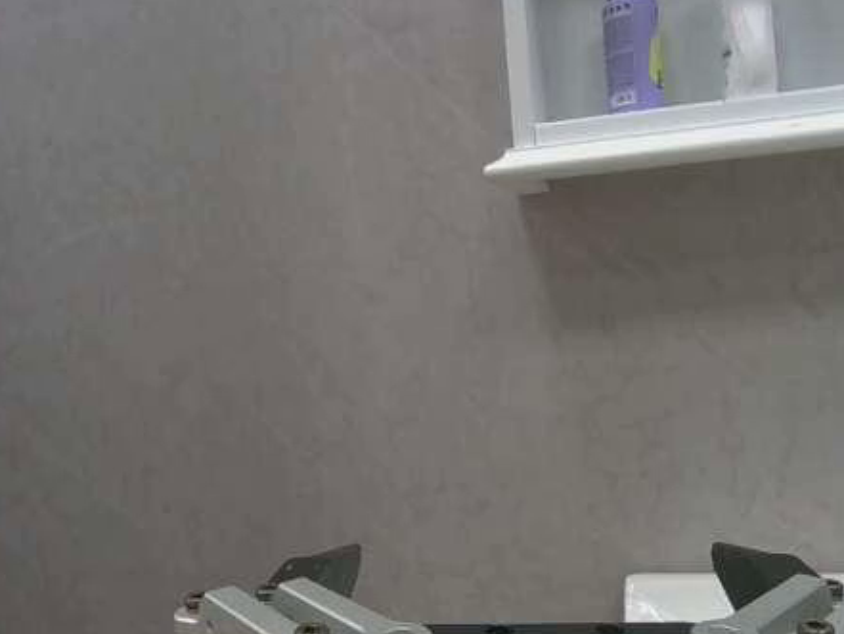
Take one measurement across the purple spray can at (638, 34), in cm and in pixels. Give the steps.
Actual span ≈ 4.0 cm
Edges: (606, 36), (657, 33)
Span in the image = √((657 − 606)² + (36 − 33)²) = 51 px
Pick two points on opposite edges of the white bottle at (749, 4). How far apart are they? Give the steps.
Actual span ≈ 3.4 cm
Edges: (723, 7), (770, 3)
Span in the image = √((770 − 723)² + (7 − 3)²) = 47 px
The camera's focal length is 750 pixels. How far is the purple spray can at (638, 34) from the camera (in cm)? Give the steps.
Distance from the camera = focal length × actual span ÷ span in the image = 750 × 4.0 ÷ 51 = 58.8 cm
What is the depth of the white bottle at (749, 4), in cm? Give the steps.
Distance from the camera = focal length × actual span ÷ span in the image = 750 × 3.4 ÷ 47 = 54.3 cm
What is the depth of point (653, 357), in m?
0.683
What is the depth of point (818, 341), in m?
0.650
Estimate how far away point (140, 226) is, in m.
0.773
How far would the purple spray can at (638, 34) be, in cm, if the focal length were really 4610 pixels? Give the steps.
Distance from the camera = focal length × actual span ÷ span in the image = 4610 × 4.0 ÷ 51 = 361.6 cm
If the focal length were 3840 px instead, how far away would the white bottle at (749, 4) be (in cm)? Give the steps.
Distance from the camera = focal length × actual span ÷ span in the image = 3840 × 3.4 ÷ 47 = 277.8 cm
